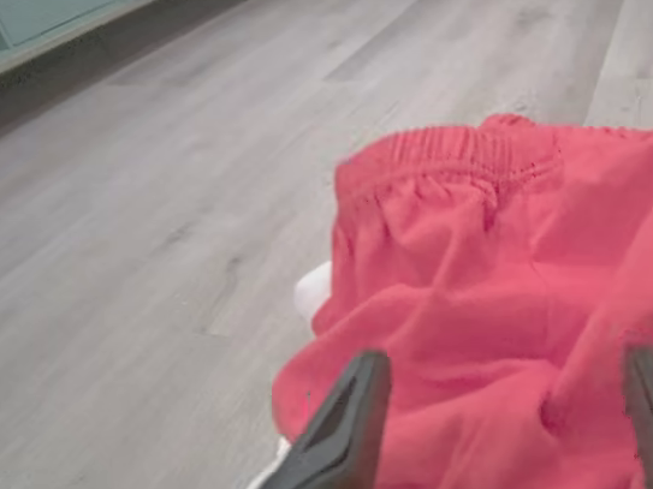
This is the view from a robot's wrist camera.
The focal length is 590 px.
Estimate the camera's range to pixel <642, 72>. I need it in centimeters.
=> Around 127.9 cm.
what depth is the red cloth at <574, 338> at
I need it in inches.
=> Around 4.5 in.
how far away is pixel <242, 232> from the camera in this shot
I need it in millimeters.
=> Around 1134 mm.
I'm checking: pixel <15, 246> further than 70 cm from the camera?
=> Yes.
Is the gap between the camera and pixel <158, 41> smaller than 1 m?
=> No.
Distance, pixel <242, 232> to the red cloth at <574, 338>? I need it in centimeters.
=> Around 103.9 cm.
